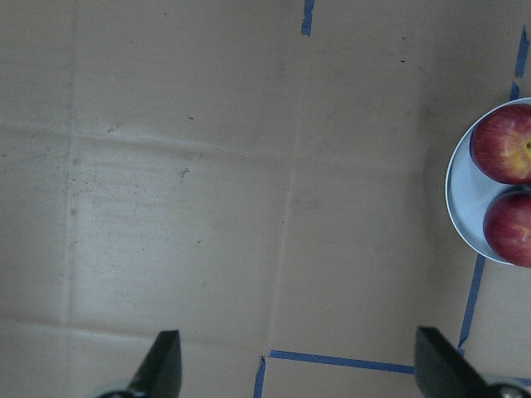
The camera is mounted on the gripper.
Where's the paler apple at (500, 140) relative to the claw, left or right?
right
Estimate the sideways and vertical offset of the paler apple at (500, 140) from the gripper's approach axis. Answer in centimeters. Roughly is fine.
20 centimeters to the right and 9 centimeters up
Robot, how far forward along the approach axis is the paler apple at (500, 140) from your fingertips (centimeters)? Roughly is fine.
21 centimeters
